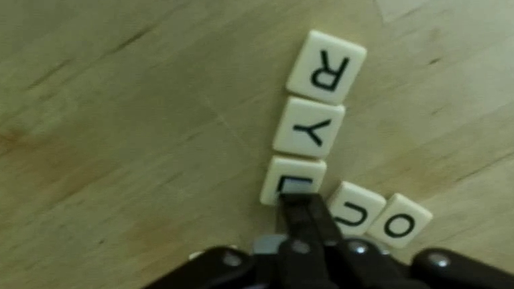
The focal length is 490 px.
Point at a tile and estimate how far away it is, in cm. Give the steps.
Location: (328, 63)
Opposite edges: (315, 98), (338, 38)
Span in pixels = √((338 − 315)² + (98 − 38)²) = 64 px
Physical span ≈ 1.8 cm
Distance = focal length × physical span / span in pixels = 490 × 1.8 / 64 = 13.8 cm
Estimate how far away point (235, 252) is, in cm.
12.2
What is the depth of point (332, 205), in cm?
17.6
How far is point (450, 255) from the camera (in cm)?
12.0
